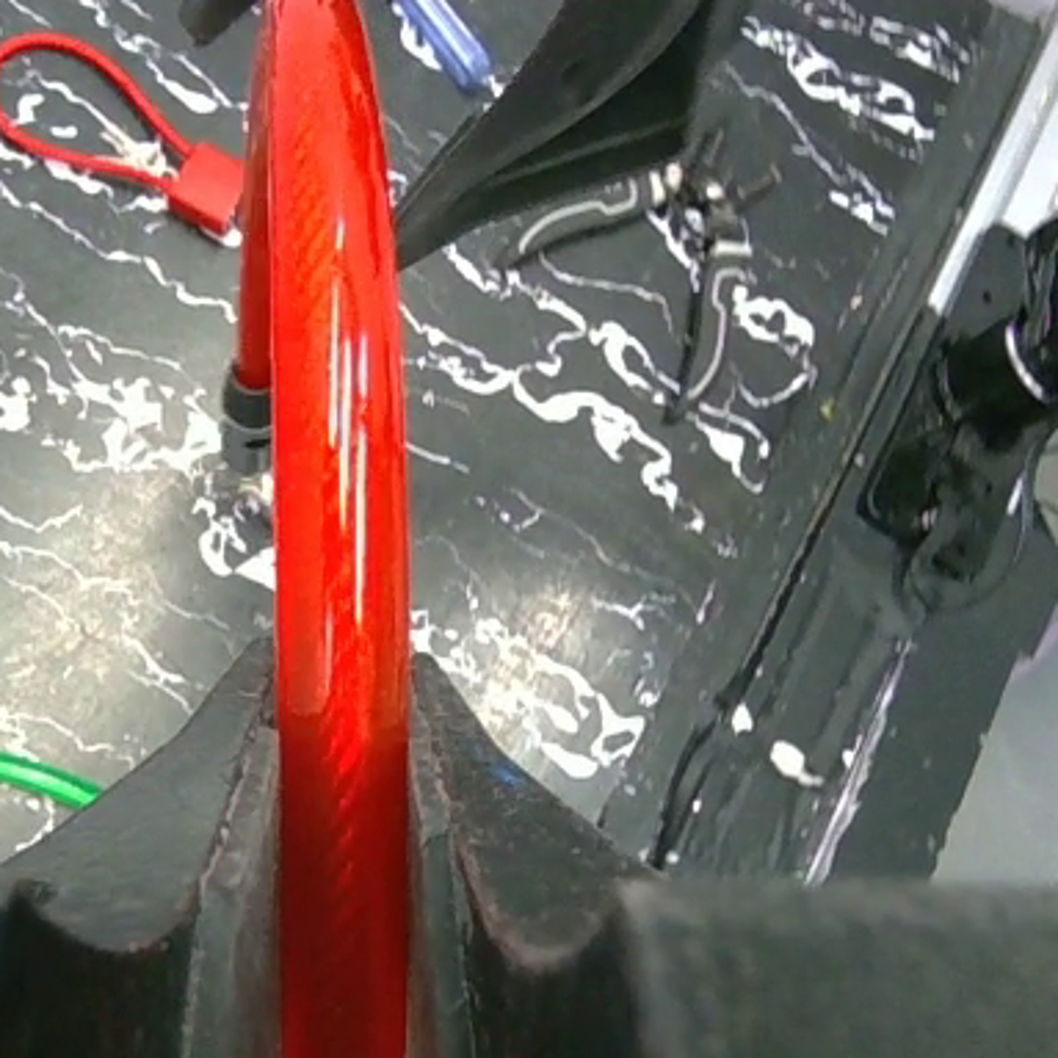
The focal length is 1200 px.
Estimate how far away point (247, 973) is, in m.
0.081
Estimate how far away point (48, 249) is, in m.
0.548
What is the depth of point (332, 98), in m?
0.131
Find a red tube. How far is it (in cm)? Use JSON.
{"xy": [321, 266], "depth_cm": 12.1}
